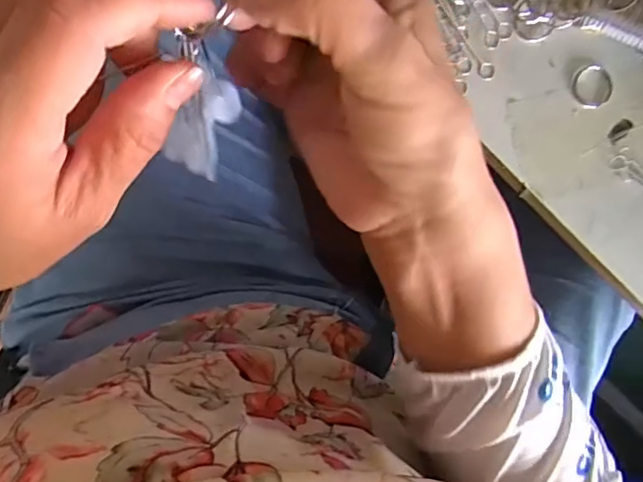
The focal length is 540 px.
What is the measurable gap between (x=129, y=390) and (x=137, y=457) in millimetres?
45

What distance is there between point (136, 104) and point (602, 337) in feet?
1.184

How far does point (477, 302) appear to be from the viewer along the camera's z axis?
207 mm

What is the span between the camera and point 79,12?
0.128 meters

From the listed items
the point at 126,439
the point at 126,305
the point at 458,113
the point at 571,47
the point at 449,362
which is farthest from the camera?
the point at 126,305

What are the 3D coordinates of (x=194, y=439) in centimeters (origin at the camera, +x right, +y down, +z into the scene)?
(-4.8, 7.4, 20.4)

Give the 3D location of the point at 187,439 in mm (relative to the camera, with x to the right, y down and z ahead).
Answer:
(-50, 74, 203)

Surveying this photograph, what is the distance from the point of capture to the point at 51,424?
20.0cm

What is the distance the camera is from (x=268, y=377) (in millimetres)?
275

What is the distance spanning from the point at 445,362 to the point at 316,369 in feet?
0.296

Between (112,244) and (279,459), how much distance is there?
23.3 cm

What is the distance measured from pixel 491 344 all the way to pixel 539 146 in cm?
16.4

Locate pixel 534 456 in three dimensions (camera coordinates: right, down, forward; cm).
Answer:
(9.3, 9.4, 23.3)

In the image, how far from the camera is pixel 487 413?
225 mm

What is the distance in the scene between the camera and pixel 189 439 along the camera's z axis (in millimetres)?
203

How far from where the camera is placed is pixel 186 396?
240 millimetres

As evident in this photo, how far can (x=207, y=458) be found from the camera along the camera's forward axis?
0.197 m

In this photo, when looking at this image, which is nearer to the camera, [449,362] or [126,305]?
[449,362]

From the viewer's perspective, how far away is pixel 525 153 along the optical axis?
32.6 cm

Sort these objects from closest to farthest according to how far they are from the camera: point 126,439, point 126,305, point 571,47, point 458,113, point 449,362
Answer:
point 458,113 < point 126,439 < point 449,362 < point 571,47 < point 126,305

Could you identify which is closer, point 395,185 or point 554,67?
point 395,185

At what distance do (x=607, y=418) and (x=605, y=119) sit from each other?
30.73 inches

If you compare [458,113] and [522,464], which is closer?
[458,113]
